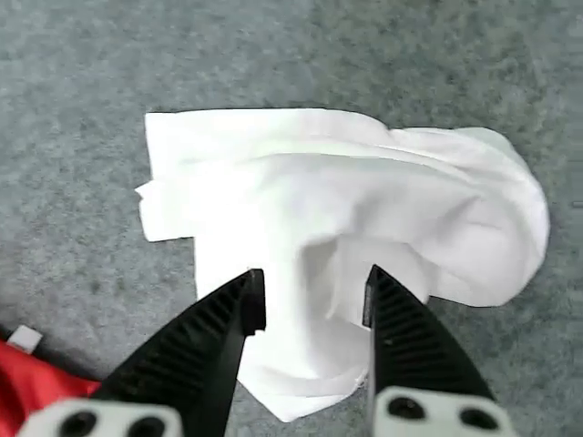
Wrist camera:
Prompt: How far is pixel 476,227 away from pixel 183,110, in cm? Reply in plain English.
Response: 18 centimeters or so.

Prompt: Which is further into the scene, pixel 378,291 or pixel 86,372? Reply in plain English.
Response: Pixel 86,372 is farther.

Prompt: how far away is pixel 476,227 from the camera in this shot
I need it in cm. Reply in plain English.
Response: It's about 24 centimeters away.

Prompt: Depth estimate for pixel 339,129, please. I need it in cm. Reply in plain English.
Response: Roughly 24 centimeters.

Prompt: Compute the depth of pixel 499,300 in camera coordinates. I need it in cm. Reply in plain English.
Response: Roughly 25 centimeters from the viewpoint.

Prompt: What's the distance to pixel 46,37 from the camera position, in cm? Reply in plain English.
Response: Roughly 25 centimeters from the viewpoint.

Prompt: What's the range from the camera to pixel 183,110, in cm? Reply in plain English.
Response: I'd say 25 centimeters.

